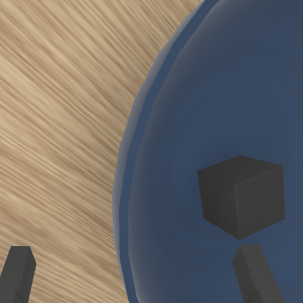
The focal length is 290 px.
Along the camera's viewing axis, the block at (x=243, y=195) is 14.4 cm out.
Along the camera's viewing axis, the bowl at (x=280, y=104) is 18.4 cm out.
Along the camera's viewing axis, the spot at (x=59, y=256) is 14.3 cm out.
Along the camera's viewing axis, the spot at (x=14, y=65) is 12.1 cm out.
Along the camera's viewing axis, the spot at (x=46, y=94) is 12.9 cm out.
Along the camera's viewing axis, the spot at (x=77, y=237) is 14.6 cm out.
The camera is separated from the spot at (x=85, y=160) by 14.2 cm.
